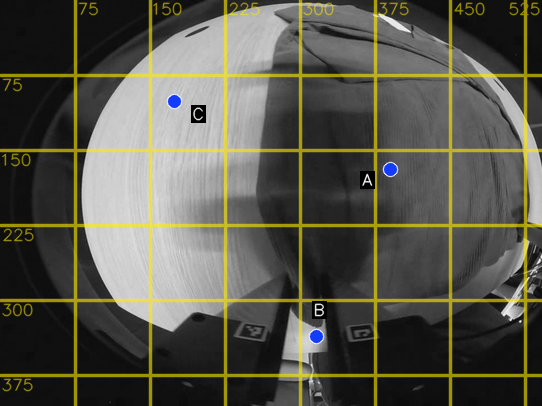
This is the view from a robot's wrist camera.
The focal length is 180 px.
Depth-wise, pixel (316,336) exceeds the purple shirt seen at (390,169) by 0.02 m.
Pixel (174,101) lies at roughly 0.15 m from the camera.
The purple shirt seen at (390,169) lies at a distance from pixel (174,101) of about 0.23 m.
